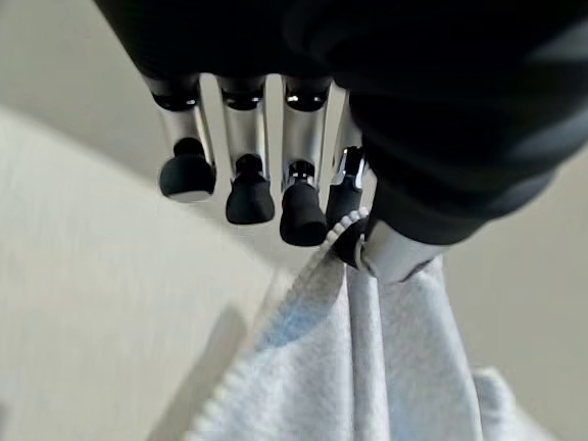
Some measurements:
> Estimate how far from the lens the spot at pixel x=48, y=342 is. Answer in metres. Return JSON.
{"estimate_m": 0.249}
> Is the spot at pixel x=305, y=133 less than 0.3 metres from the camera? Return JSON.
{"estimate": true}
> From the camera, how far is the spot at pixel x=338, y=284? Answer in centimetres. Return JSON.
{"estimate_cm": 14.4}
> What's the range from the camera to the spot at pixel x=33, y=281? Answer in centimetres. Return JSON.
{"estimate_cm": 25.0}
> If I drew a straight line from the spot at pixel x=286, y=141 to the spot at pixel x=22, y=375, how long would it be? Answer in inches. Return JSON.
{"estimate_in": 10.6}
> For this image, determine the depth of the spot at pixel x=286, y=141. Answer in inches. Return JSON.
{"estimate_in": 6.0}
